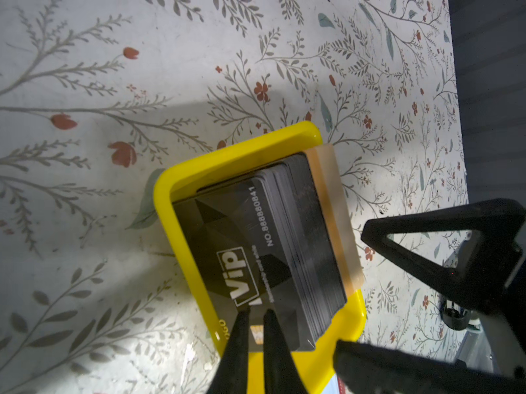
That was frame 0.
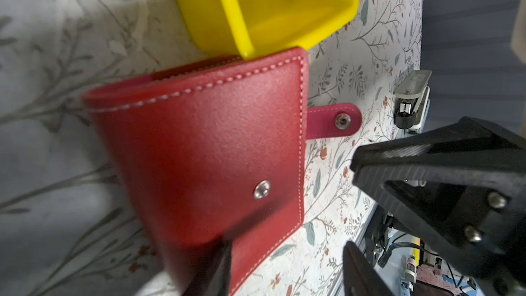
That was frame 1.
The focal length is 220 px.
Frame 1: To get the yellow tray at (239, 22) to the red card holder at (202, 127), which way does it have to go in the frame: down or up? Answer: down
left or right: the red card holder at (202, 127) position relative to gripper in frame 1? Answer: left
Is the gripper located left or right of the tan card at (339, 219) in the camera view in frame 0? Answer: left
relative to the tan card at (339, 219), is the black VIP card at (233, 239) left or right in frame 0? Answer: left
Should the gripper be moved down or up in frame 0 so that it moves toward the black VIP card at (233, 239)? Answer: up
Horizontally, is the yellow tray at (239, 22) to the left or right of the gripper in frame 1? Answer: left
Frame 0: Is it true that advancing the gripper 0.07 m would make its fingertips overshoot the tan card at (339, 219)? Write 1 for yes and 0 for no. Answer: 1
